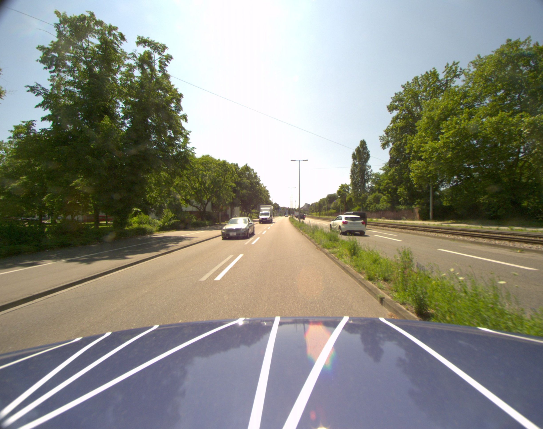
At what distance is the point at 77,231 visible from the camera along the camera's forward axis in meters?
10.6

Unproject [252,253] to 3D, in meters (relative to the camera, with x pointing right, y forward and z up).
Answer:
(-0.81, 8.75, -1.70)

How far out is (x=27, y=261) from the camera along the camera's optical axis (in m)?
7.43

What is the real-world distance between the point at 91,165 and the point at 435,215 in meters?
40.8

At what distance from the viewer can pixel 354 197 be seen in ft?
204

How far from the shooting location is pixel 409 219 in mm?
34422

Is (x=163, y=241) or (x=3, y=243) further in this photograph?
(x=163, y=241)

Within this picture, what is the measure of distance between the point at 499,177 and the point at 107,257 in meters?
35.7

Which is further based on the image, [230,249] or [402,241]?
[402,241]

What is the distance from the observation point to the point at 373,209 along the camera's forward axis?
160 feet

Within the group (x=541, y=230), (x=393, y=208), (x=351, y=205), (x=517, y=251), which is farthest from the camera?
(x=351, y=205)

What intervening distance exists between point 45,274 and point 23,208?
49.5 metres

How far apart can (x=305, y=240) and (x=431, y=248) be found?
6.21 m

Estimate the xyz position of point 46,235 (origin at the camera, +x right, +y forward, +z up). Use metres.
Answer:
(-9.57, 8.97, -0.90)

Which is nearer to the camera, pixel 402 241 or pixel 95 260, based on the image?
pixel 95 260

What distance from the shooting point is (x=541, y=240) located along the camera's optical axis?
414 inches

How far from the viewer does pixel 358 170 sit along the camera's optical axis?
58835 millimetres

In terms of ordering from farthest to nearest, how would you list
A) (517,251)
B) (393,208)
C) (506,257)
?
(393,208) > (517,251) > (506,257)

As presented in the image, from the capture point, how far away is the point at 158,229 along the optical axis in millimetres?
17916

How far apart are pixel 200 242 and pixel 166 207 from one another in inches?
476

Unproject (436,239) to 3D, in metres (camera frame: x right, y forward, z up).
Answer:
(10.64, 12.64, -1.61)

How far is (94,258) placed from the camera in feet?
25.9

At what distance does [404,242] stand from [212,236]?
12.9 metres
